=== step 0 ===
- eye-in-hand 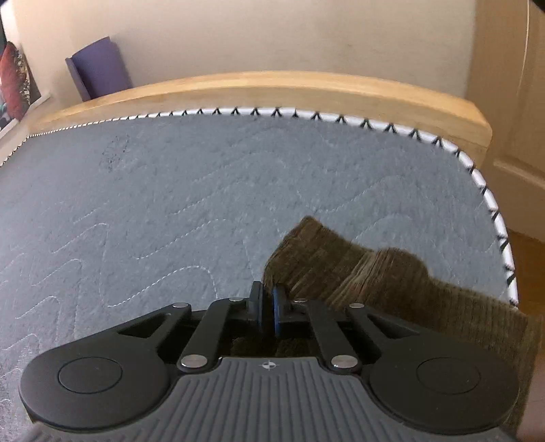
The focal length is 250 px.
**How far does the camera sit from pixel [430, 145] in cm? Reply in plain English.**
Looks like 22 cm.

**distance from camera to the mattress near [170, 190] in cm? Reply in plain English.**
Somewhere near 23 cm.

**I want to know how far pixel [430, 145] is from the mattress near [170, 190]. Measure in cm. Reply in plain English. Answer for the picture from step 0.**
My estimate is 27 cm.

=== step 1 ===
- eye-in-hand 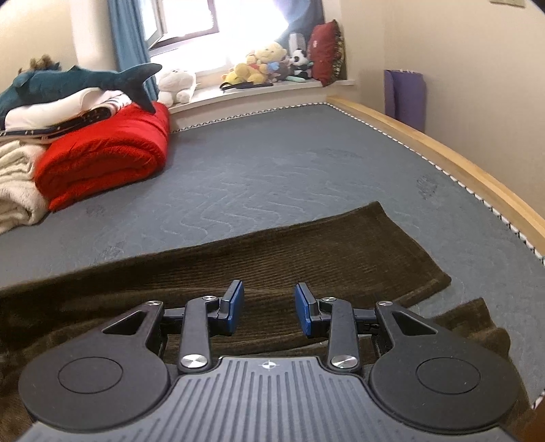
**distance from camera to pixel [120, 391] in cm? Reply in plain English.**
That's 4 cm.

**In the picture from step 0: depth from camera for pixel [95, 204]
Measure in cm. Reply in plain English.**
Around 25 cm.

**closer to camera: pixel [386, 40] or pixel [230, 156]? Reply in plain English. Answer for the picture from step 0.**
Pixel [230, 156] sits closer.

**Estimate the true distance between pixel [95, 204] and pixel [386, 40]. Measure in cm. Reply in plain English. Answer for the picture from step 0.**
Close to 69 cm.

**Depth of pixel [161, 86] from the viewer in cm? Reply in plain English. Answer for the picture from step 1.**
The depth is 113 cm.

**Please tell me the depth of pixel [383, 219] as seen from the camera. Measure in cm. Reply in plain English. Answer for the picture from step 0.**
Maybe 17 cm.

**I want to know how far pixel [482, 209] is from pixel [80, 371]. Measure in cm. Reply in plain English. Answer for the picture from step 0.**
About 26 cm.

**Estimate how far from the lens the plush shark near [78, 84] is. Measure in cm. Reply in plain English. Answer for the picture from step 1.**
That's 70 cm.

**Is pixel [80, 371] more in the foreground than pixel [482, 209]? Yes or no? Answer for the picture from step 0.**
yes

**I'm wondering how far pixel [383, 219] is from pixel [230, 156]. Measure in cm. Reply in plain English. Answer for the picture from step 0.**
Close to 16 cm.

